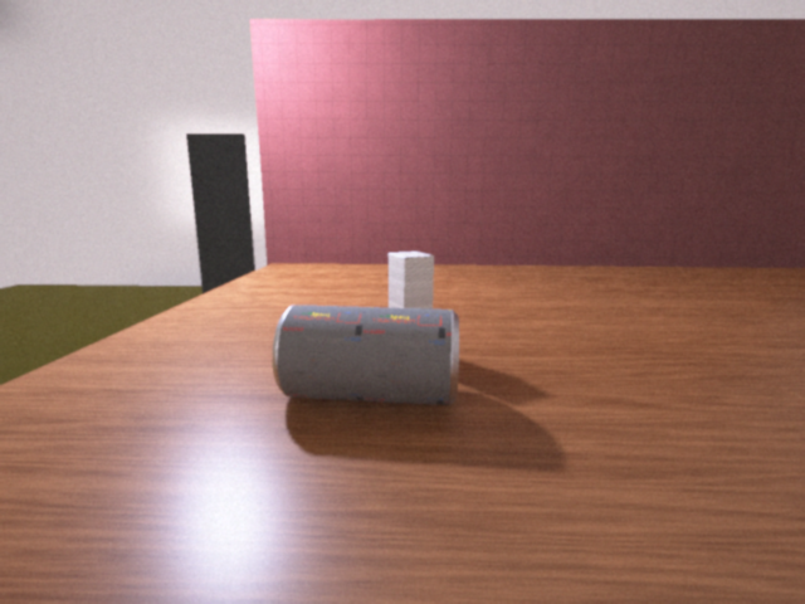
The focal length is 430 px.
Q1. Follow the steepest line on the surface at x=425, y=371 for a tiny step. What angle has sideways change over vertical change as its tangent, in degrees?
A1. 3°.

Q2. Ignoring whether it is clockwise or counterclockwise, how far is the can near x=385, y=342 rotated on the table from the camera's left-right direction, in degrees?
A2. 6°.

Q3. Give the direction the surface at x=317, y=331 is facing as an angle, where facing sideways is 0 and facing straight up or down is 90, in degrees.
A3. 44°.

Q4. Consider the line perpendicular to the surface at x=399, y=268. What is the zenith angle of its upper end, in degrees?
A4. 90°.

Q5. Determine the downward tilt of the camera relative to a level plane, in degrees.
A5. 13°.

